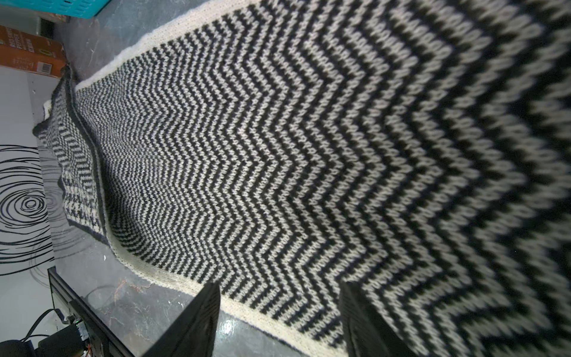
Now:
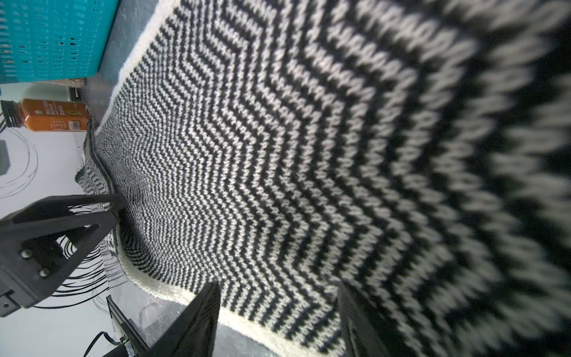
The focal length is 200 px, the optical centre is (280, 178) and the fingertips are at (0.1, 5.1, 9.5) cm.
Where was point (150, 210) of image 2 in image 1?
[154, 192]
